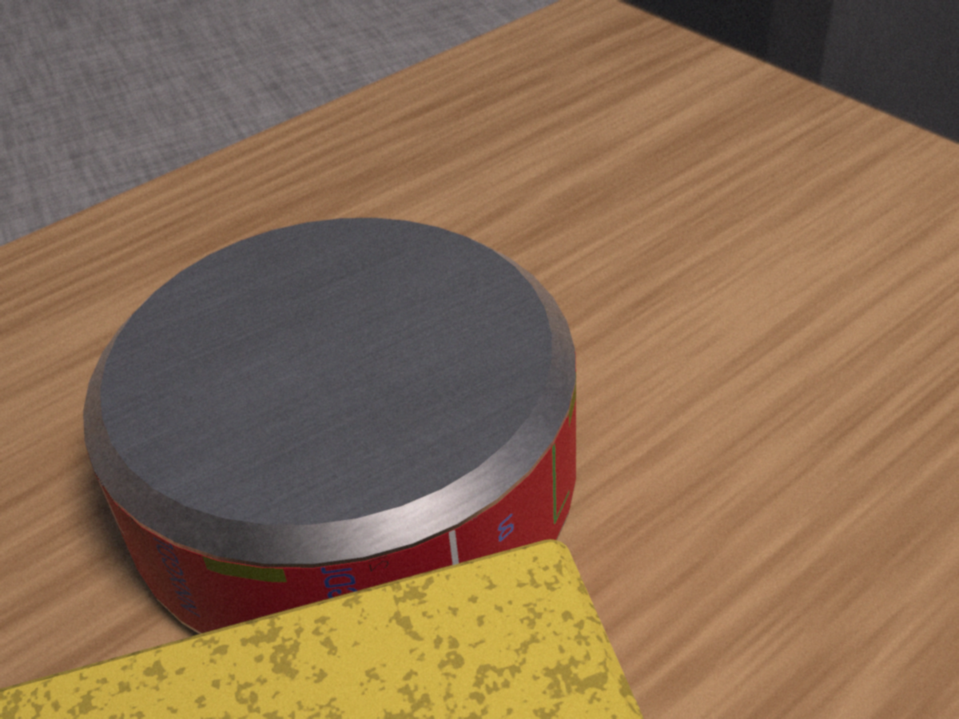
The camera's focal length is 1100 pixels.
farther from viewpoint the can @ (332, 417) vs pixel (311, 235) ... pixel (311, 235)
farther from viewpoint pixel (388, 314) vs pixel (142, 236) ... pixel (142, 236)
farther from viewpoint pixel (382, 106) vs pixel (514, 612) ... pixel (382, 106)
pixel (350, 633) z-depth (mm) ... 149
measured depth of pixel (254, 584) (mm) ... 165
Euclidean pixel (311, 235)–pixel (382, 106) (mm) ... 116
